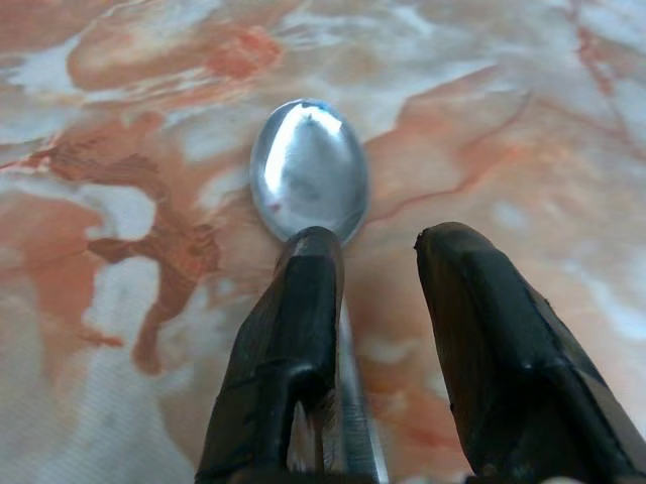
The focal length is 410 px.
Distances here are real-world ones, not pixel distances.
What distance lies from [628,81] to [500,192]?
0.101 metres

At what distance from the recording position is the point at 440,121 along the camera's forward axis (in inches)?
6.76

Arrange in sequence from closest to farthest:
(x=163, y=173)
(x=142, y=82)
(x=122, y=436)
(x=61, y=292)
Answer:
(x=122, y=436) → (x=61, y=292) → (x=163, y=173) → (x=142, y=82)

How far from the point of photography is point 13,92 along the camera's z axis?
0.184 meters

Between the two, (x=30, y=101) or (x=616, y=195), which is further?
(x=30, y=101)

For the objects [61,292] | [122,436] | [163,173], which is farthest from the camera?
[163,173]

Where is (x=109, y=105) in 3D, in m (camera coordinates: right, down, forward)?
(-0.095, -0.060, 0.179)

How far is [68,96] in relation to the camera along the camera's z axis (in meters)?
0.183

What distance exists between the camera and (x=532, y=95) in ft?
0.595

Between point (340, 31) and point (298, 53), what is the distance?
0.029 metres

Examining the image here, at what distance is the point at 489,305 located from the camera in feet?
0.212

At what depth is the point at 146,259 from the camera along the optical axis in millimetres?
136

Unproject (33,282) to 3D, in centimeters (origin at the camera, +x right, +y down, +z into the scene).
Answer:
(-9.5, 1.4, 13.1)

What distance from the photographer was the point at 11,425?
0.108 metres

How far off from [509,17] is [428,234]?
179 mm

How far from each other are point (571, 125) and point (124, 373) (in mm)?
194

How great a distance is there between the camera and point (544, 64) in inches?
7.62

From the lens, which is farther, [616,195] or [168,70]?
[168,70]

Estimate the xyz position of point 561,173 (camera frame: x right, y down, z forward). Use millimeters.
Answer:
(94, -25, 156)

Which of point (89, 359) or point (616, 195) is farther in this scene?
point (616, 195)

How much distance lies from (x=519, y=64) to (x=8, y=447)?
0.796ft

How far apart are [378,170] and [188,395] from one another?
0.102m

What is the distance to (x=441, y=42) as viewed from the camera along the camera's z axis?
0.664 feet
